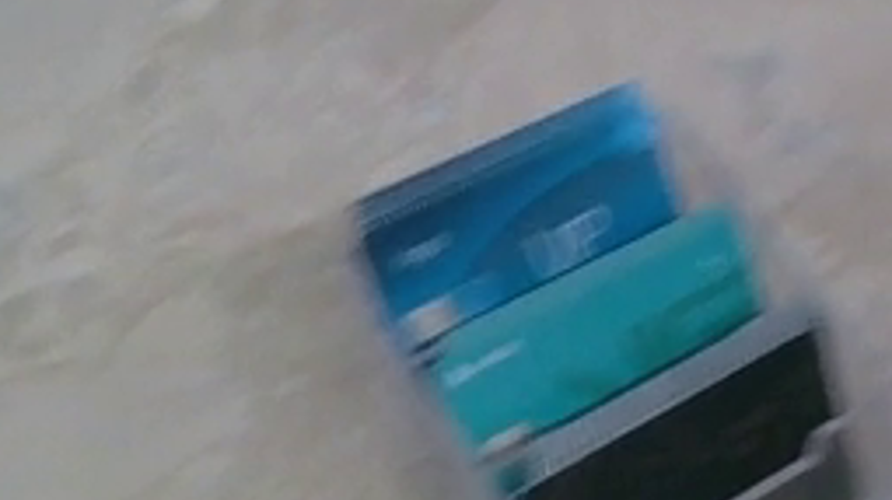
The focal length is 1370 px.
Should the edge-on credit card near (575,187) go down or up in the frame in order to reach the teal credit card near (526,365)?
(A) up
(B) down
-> B
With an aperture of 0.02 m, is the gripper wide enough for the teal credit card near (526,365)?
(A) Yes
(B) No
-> B
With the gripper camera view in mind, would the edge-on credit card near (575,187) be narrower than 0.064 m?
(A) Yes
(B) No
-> A
